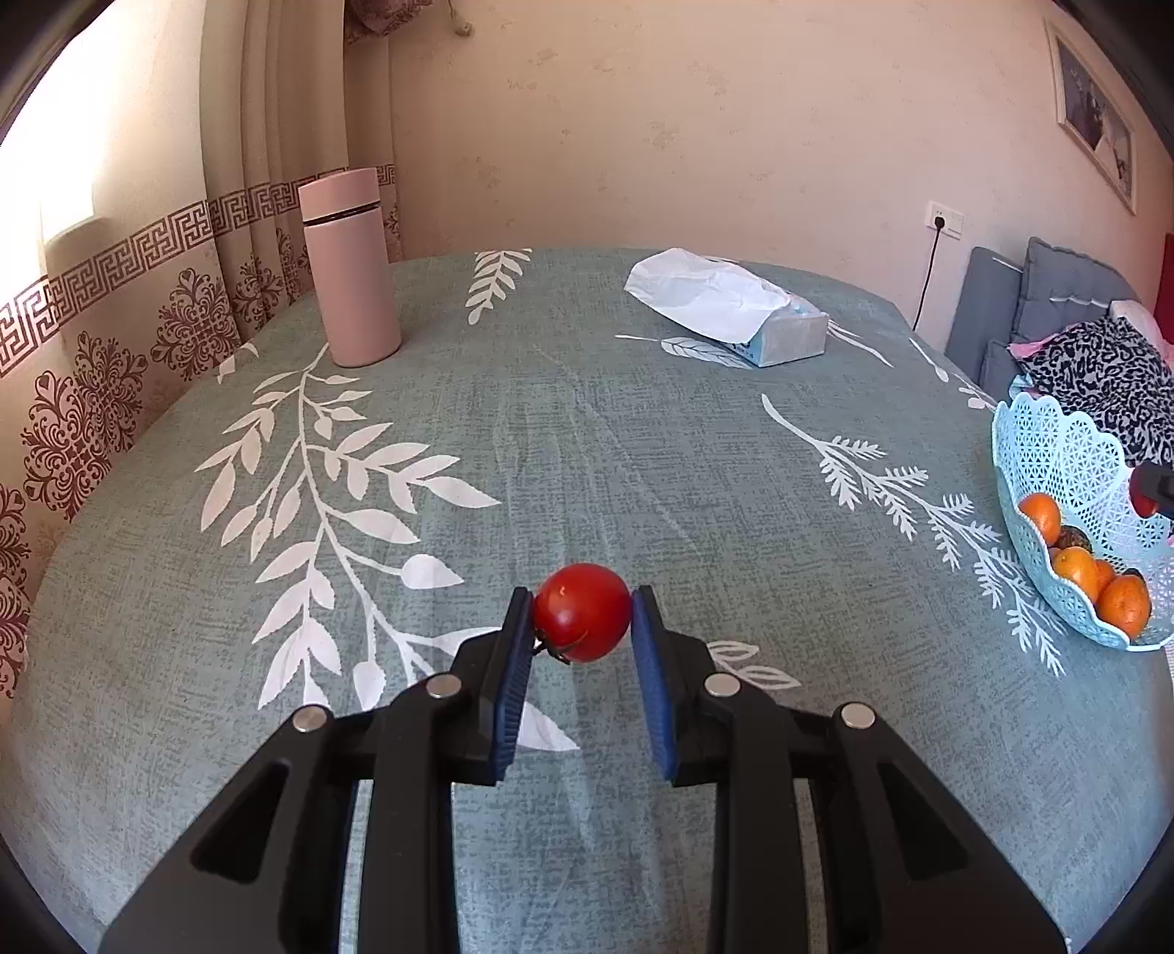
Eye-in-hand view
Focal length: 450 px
A mislabeled point sits on the pink flask although it was supposed to mark the small red tomato at (x=582, y=610). Is the mistake an offset to the left or right? Format: JSON
Answer:
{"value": "left"}
To bring the pink flask horizontally closer to the small red tomato at (x=582, y=610), is moving it rightward in the image the wrong way? Format: JSON
Answer:
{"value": "no"}
Moving the small red tomato at (x=582, y=610) and the pink flask only sideways so that one eclipses the other as seen from the camera, which does the eclipsing, the small red tomato at (x=582, y=610) or the pink flask? Format: JSON
Answer:
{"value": "the small red tomato"}
